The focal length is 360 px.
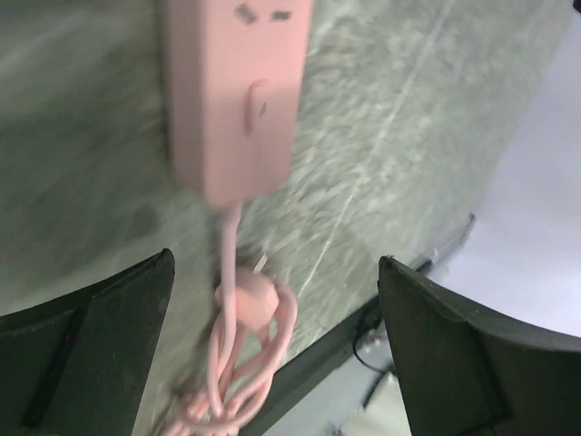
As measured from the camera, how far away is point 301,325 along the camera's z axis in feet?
1.15

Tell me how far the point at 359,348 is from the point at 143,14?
1.694 feet

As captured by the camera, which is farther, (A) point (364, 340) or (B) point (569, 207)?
(B) point (569, 207)

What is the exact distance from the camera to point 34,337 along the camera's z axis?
0.07 meters

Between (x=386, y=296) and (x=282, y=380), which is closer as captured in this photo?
(x=386, y=296)

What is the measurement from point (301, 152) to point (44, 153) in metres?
0.13

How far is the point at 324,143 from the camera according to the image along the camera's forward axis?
0.734 ft

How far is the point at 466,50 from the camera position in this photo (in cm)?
30.0

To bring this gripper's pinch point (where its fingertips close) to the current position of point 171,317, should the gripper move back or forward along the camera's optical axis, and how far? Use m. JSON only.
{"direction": "forward", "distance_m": 0.054}

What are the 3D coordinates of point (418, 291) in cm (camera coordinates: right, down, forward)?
(3.8, 2.1, 10.4)

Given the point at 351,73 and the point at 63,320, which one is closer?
the point at 63,320

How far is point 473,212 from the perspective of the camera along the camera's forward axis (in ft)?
2.24

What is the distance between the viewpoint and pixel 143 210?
15.5 centimetres

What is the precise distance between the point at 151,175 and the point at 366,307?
0.39 m

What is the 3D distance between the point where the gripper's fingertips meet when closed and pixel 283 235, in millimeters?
95

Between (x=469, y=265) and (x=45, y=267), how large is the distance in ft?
2.56

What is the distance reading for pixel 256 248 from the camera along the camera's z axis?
23.0cm

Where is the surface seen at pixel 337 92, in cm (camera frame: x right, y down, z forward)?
(2.8, -7.5, 20.7)

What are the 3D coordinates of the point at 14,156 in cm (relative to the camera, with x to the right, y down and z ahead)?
(-8.6, -2.0, 11.1)

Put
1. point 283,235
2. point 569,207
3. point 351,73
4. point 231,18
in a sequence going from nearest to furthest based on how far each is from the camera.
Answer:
point 231,18, point 351,73, point 283,235, point 569,207

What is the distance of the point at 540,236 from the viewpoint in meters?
0.63

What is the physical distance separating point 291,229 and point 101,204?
0.13m

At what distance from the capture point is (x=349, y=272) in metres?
0.37

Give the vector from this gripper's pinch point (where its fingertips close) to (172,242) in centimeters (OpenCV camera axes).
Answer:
(-5.2, -0.7, 2.6)

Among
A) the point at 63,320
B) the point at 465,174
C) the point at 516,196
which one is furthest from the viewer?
the point at 516,196

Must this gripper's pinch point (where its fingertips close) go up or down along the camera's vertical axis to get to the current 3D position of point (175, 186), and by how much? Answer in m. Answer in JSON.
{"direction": "up", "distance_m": 0.033}

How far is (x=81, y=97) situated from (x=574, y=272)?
2.501 feet
